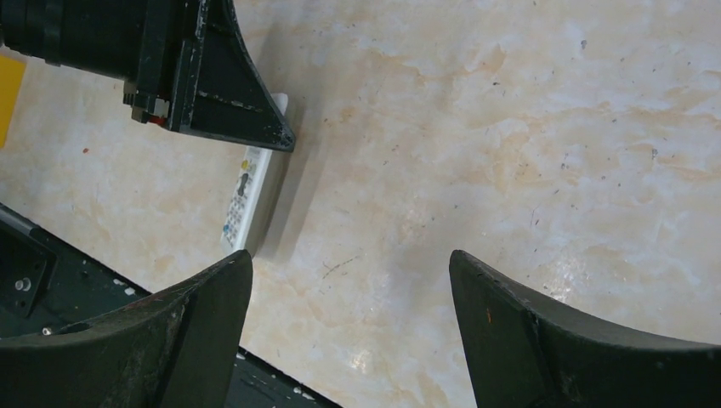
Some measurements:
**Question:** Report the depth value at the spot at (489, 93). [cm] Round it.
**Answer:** 26 centimetres

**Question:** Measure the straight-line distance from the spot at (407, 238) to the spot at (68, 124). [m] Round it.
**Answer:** 0.37 metres

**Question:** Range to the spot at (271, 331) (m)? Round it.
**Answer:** 0.30 metres

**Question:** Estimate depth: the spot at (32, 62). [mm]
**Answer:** 395 millimetres

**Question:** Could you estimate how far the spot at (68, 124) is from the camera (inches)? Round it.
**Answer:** 15 inches

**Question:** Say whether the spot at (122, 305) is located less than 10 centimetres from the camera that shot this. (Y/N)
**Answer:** N

